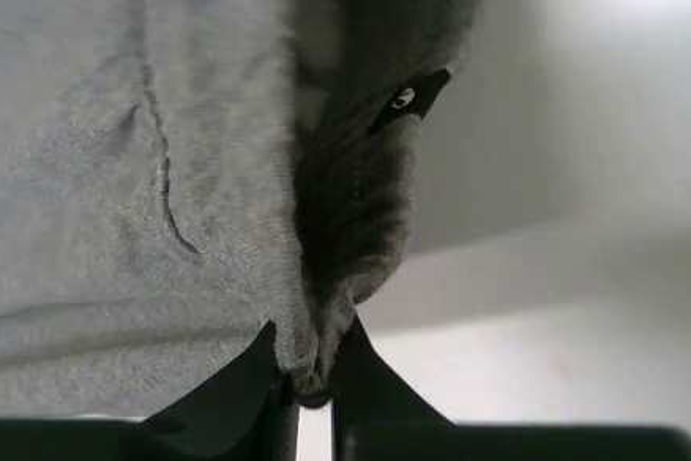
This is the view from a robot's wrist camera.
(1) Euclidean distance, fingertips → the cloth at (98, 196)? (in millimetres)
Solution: 146 millimetres
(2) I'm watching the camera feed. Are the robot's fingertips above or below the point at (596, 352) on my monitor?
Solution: above
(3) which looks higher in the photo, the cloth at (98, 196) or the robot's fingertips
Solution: the cloth at (98, 196)
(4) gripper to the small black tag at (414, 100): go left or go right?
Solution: right
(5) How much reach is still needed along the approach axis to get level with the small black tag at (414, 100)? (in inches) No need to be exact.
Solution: 3 inches
